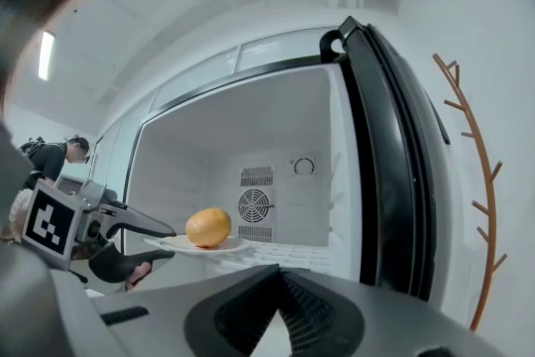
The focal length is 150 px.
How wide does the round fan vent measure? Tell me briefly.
For the round fan vent, the width is 79 mm.
